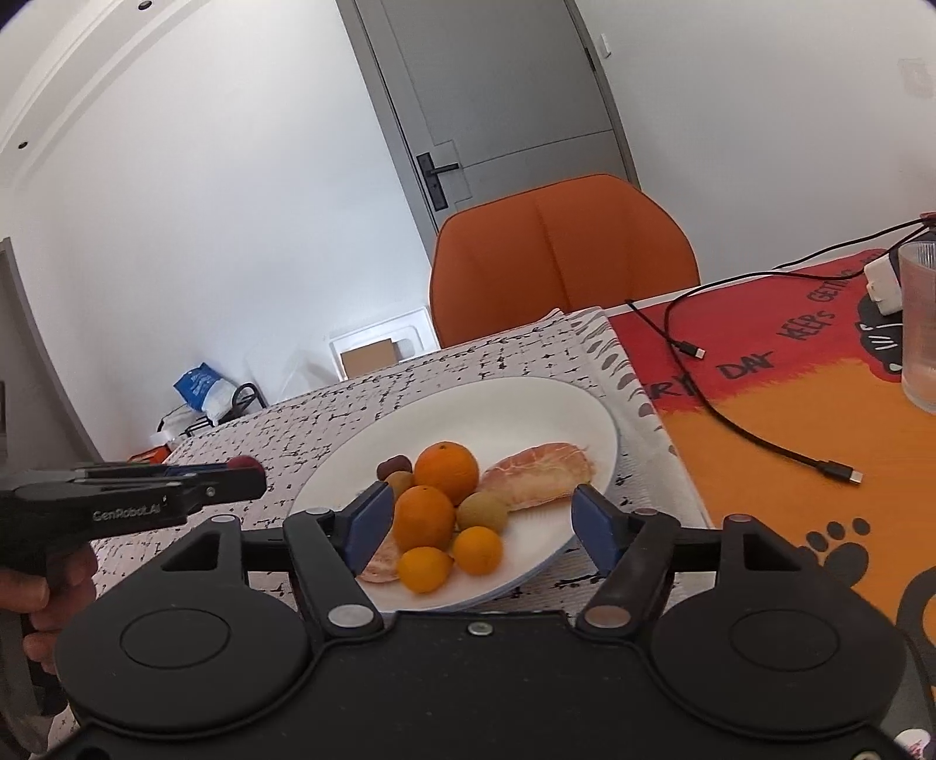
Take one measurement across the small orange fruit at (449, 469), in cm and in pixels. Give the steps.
Physical size ≈ 3.9 cm
Edges: (420, 454), (477, 485)
Size in pixels = √((477 − 420)² + (485 − 454)²) = 65 px
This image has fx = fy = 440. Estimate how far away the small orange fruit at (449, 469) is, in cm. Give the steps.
Depth = focal length × physical size / size in pixels = 440 × 3.9 / 65 = 26.4 cm
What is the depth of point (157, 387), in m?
1.966
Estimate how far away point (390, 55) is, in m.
1.329
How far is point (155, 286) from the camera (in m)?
1.732
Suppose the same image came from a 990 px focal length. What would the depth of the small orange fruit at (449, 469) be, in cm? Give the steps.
Depth = focal length × physical size / size in pixels = 990 × 3.9 / 65 = 59.4 cm
